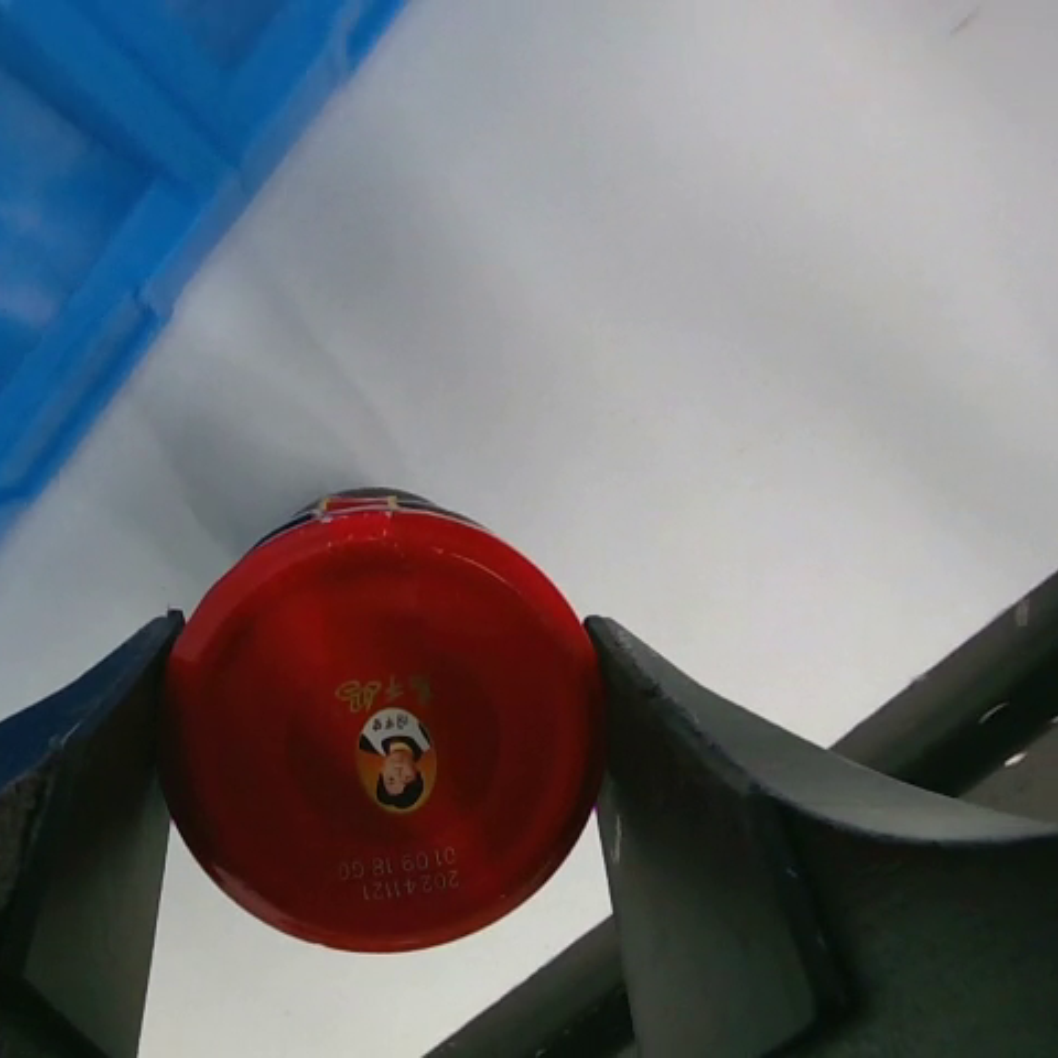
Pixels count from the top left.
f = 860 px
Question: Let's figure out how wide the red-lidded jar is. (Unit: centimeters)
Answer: My estimate is 6.4 cm.

